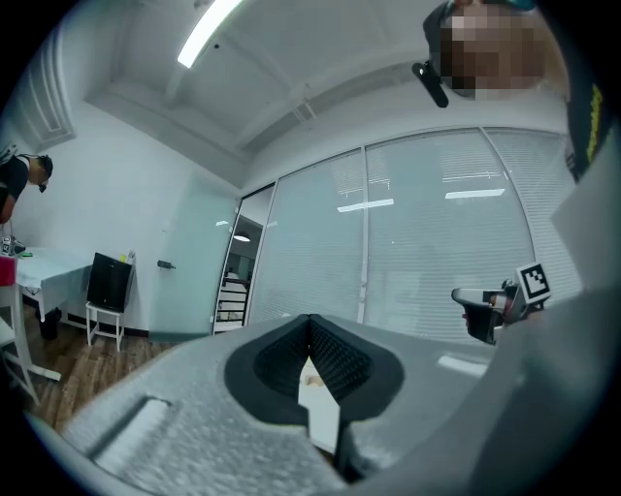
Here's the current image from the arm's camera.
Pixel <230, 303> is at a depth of 244.7 centimeters.
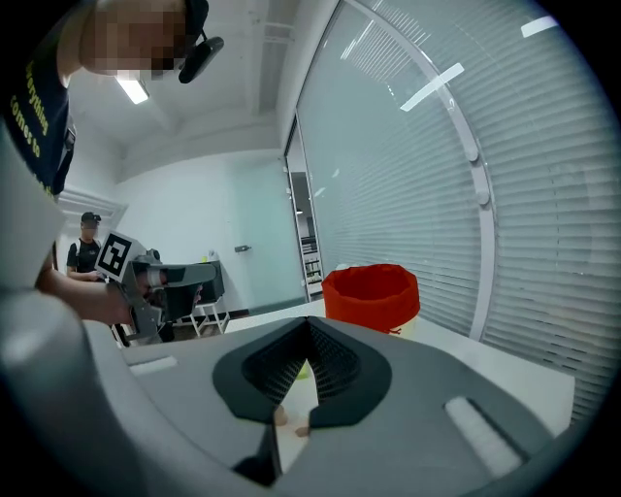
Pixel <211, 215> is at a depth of 175.4 centimeters.
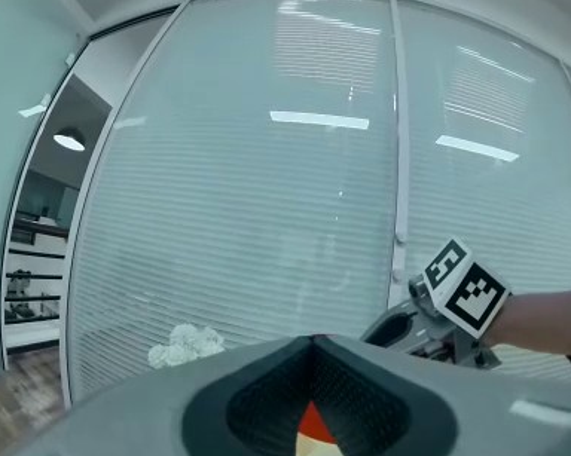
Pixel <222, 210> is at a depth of 62.9 centimeters.
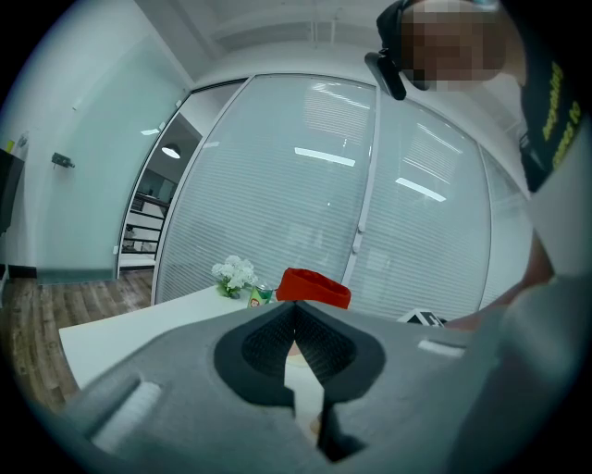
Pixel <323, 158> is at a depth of 66.8 centimeters.
